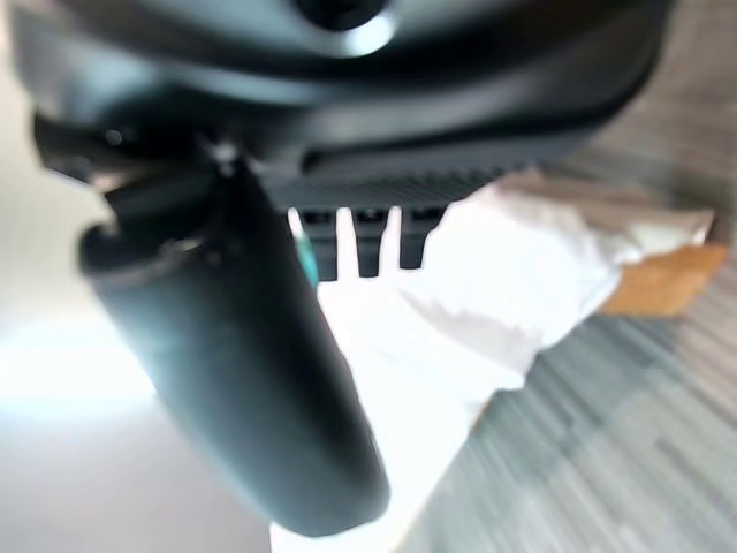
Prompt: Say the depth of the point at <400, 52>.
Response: Roughly 4.6 cm from the viewpoint.

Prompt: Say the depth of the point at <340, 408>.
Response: Roughly 7.1 cm from the viewpoint.

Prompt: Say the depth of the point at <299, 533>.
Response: Roughly 8.1 cm from the viewpoint.

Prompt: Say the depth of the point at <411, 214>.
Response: Roughly 12.0 cm from the viewpoint.

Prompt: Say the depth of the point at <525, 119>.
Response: Roughly 5.4 cm from the viewpoint.

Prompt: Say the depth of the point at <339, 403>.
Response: Roughly 7.1 cm from the viewpoint.

